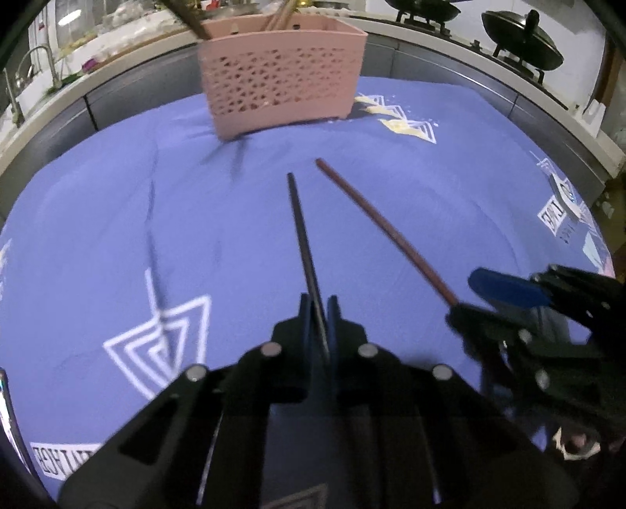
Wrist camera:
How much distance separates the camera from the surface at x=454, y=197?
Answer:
About 19.0 centimeters.
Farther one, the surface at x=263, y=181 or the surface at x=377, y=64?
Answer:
The surface at x=377, y=64.
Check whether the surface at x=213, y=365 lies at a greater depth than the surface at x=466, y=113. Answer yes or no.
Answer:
No.
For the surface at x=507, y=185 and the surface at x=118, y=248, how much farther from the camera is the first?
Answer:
About 8.4 centimeters.
